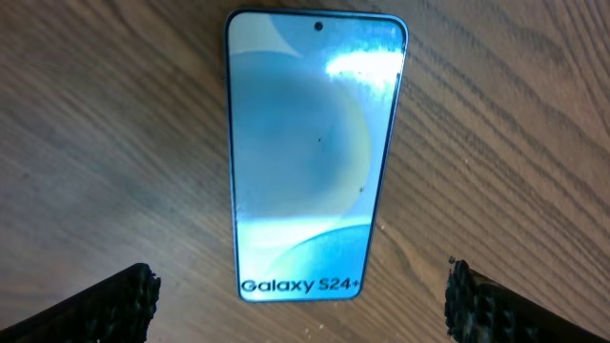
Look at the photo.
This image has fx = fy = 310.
How far away does the point at 590,146 sit from the point where this was shot? Reply in plain English.

About 175 millimeters from the camera.

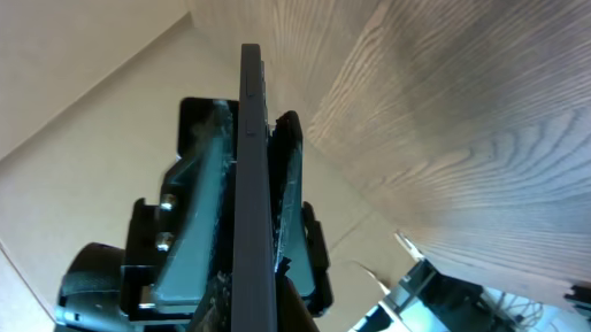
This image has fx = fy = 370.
How far away does the point at 573,49 sit from the point where this was shot? Reply in plain English.

About 242 millimeters from the camera.

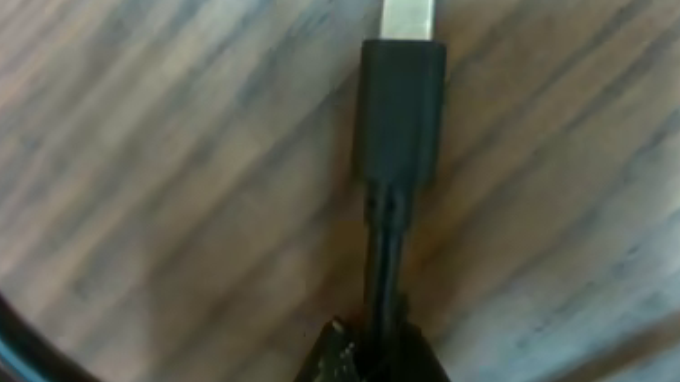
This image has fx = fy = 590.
How far away does the point at 4,140 sit from the point where this was shot? Reply in plain English.

About 101 millimeters from the camera.

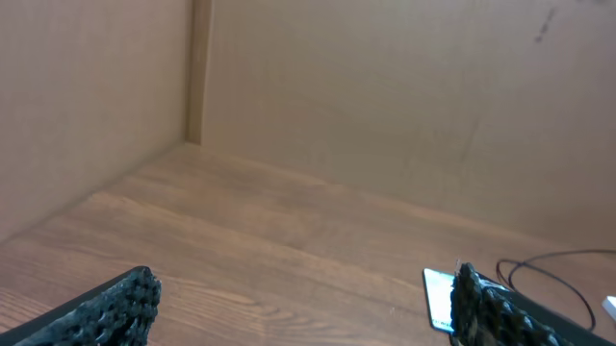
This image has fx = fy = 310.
How far away does the point at 175,21 sit from the point where this was shot? Reply in plain English.

About 871 millimeters from the camera.

